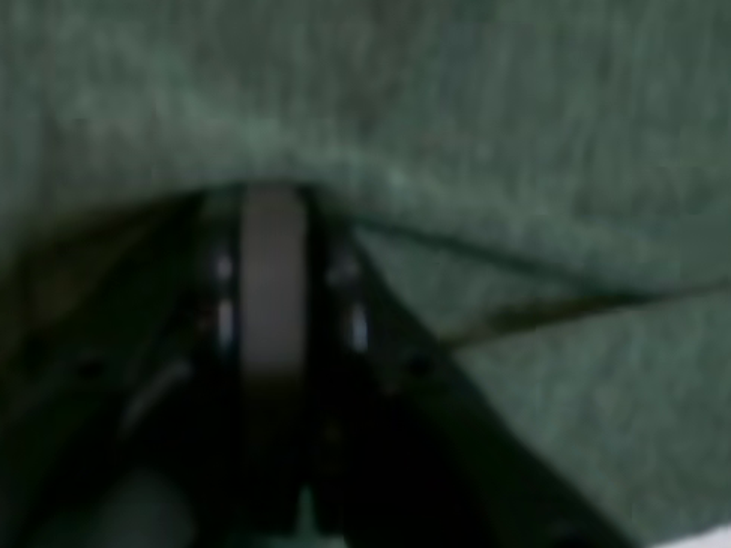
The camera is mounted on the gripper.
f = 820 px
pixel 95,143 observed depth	0.11m
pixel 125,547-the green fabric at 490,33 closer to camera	pixel 125,547
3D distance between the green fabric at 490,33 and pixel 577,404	0.06m
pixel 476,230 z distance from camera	0.13m
